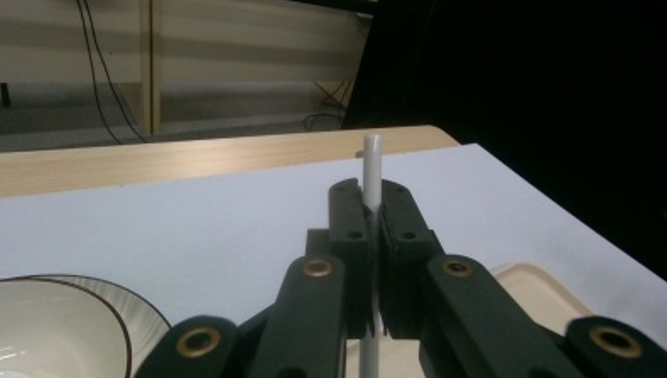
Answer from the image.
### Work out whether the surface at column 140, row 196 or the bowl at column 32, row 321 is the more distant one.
Probably the surface at column 140, row 196.

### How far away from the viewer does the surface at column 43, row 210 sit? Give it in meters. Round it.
About 0.31m.

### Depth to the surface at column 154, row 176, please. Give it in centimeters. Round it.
The depth is 41cm.

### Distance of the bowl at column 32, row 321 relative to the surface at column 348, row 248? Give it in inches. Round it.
Roughly 8in.

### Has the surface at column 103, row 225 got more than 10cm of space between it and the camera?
Yep

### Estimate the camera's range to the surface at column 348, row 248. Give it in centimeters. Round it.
8cm, roughly.

